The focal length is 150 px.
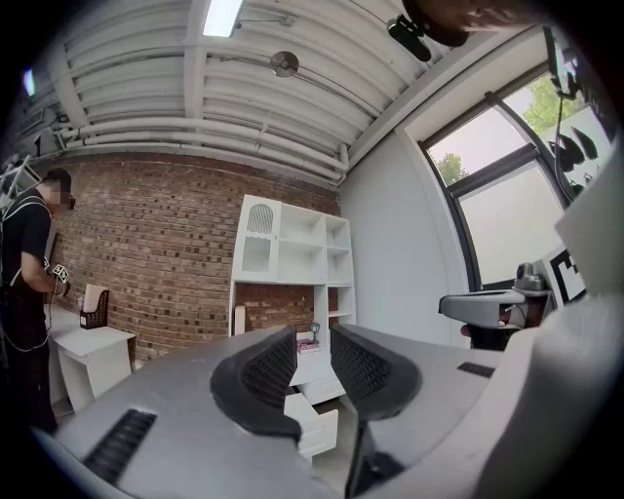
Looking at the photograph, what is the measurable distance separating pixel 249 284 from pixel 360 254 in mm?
1105

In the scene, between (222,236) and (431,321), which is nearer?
(431,321)

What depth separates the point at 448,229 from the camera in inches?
30.21

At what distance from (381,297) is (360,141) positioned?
5.656ft

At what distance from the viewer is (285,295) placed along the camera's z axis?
130.5cm

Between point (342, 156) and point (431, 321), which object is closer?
point (431, 321)

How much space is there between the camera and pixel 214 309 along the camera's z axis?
1002mm

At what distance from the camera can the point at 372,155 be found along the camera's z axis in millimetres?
1474

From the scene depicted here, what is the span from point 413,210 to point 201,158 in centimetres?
215.3

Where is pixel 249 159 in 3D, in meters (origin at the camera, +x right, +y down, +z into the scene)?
(-0.684, -0.967, 1.364)

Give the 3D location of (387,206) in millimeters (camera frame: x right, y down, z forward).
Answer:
(693, -399, 1248)

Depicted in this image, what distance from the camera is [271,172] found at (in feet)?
5.280

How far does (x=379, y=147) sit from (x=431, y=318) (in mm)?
1722

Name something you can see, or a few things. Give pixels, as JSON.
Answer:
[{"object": "drawer", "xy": [314, 422]}]

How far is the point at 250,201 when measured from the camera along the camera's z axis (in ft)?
3.462

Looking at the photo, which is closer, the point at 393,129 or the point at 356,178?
the point at 393,129

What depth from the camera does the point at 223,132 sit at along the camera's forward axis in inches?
39.78

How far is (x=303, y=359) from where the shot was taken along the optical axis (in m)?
0.810
